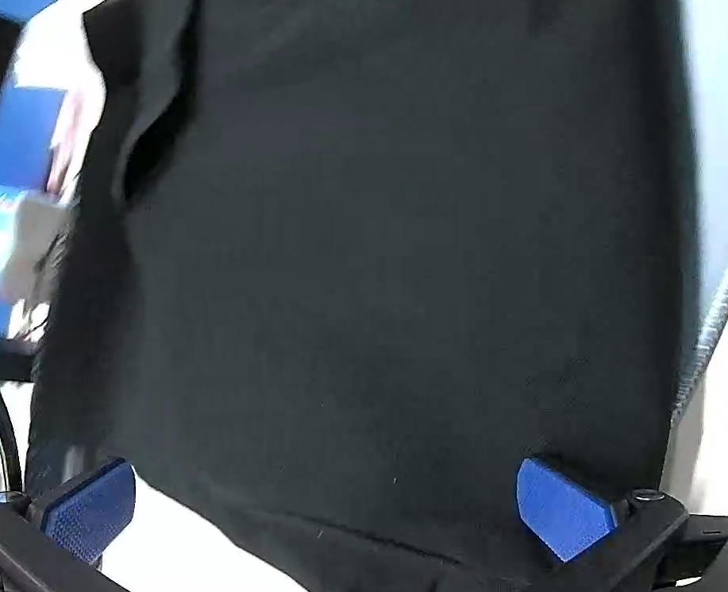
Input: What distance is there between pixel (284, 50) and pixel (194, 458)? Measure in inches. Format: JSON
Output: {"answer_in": 7.8}
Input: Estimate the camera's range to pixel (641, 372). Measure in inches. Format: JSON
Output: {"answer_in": 5.4}
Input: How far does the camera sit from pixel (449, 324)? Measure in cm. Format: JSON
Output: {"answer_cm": 17.3}
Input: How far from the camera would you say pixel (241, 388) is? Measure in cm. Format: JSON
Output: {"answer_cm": 24.9}
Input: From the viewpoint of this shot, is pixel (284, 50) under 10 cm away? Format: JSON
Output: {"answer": false}
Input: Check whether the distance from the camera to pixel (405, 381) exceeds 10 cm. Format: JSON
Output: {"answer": true}
